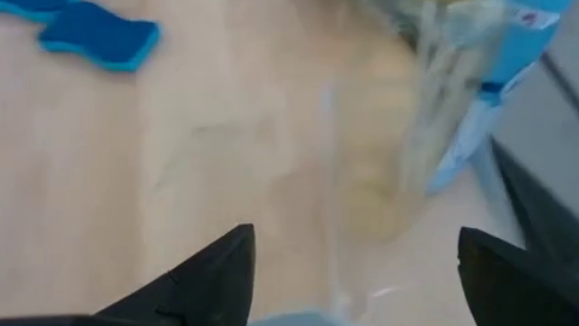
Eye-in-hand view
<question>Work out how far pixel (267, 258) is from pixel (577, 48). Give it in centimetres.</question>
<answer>Around 201.5 cm</answer>
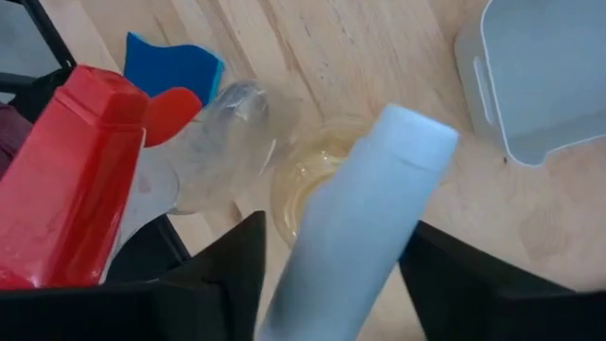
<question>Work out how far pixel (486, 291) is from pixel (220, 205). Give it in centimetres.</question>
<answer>Around 35.0 cm</answer>
